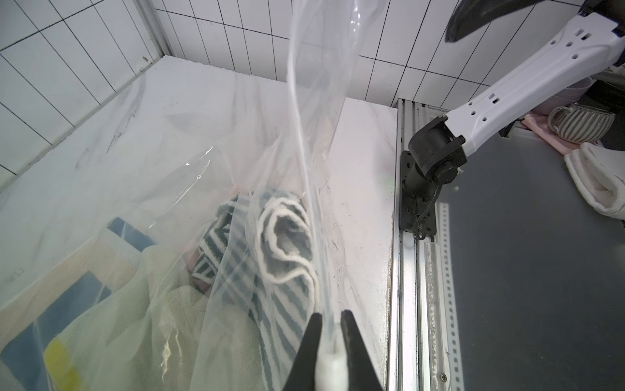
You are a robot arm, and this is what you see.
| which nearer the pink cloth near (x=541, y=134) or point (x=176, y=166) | point (x=176, y=166) |
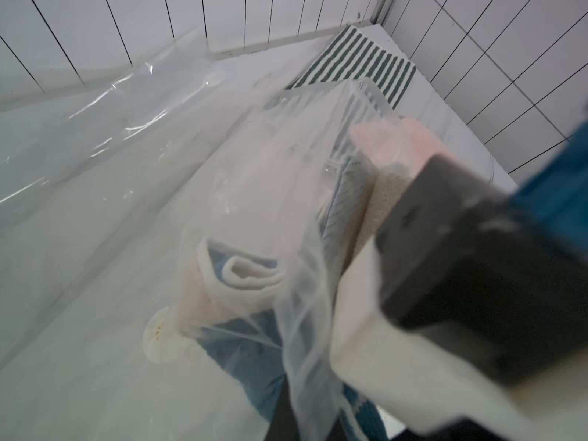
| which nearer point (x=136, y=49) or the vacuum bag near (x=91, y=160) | the vacuum bag near (x=91, y=160) |
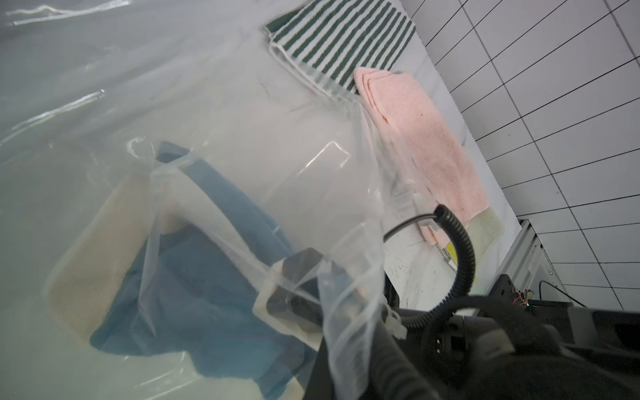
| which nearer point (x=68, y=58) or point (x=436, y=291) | point (x=68, y=58) |
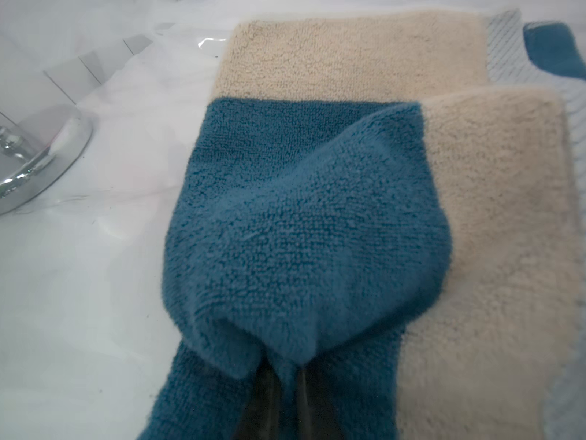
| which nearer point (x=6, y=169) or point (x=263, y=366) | point (x=263, y=366) |
